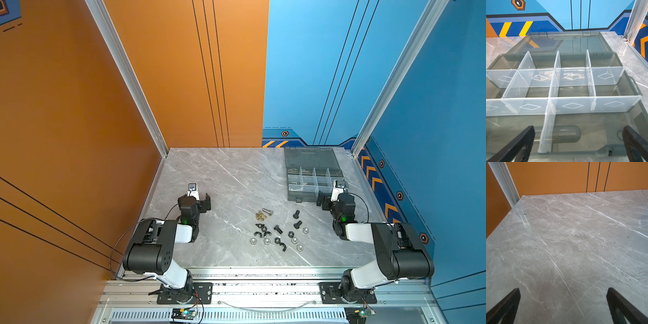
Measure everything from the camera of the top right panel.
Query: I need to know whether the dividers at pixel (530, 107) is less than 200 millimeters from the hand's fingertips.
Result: Yep.
